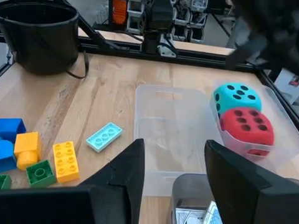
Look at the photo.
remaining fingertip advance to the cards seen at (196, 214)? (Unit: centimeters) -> 11.7
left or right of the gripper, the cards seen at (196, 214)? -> right
